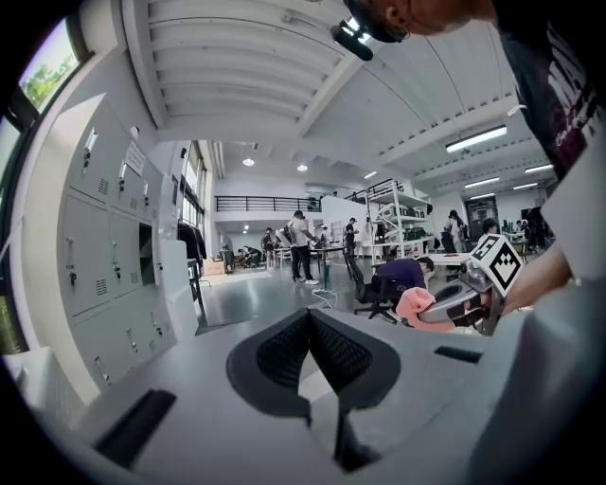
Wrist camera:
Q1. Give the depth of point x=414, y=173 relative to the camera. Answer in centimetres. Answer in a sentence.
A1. The camera sees point x=414, y=173 at a depth of 336.7 cm.

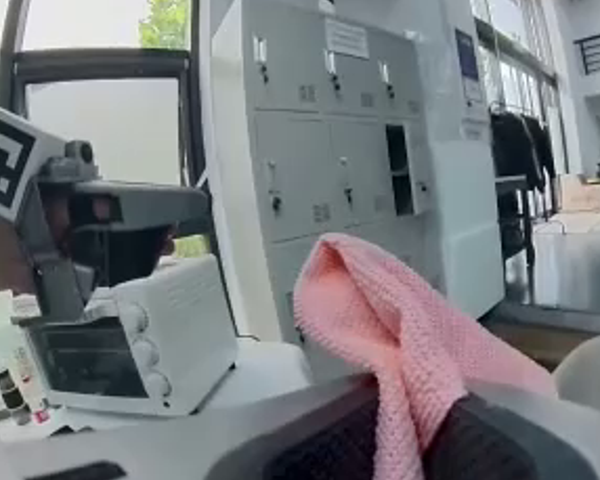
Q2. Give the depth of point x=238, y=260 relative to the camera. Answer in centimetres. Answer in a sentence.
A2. The camera sees point x=238, y=260 at a depth of 136.5 cm.

